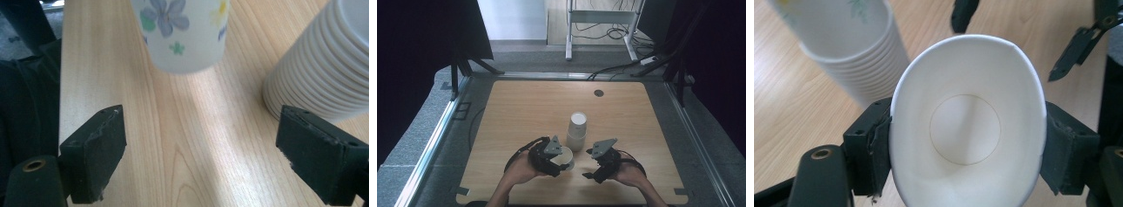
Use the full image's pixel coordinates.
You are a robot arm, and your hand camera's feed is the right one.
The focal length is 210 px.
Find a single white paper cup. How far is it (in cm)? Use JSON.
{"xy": [968, 132], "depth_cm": 12.0}
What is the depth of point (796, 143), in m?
0.226
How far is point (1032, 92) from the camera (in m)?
0.092
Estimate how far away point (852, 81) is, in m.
0.166
